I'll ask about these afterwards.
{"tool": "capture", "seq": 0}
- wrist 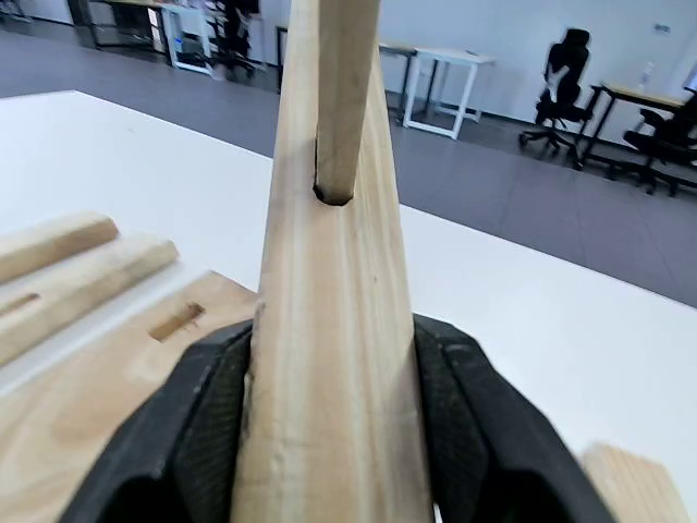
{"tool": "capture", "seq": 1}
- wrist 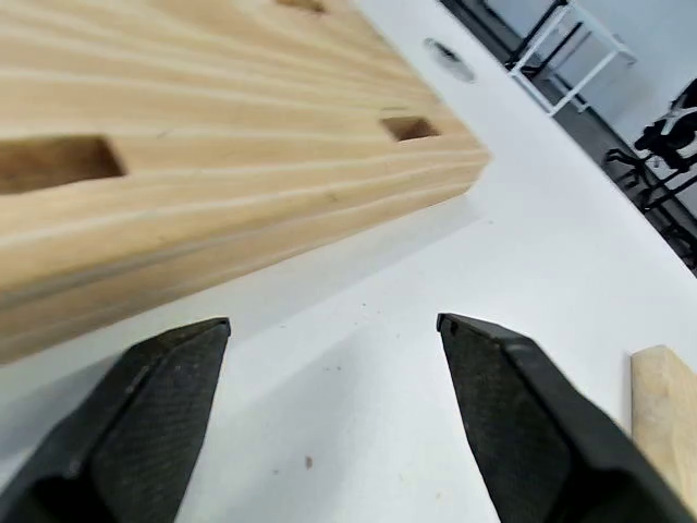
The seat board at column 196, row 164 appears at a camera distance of 0.091 meters.
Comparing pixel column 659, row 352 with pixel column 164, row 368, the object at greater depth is pixel column 659, row 352.
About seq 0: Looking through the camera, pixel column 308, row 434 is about 0.069 meters away.
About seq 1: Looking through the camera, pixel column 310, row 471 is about 0.097 meters away.
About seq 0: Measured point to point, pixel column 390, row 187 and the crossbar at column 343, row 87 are 0.042 meters apart.
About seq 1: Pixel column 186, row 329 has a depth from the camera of 0.079 meters.
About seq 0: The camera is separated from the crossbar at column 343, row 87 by 0.070 meters.
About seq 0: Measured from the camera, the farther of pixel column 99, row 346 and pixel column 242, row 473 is pixel column 99, row 346.
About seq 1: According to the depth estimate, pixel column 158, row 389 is 0.064 meters from the camera.
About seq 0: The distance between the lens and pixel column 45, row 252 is 0.264 meters.
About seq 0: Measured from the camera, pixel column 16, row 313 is 0.220 meters away.
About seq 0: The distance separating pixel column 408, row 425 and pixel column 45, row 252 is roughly 0.323 meters.
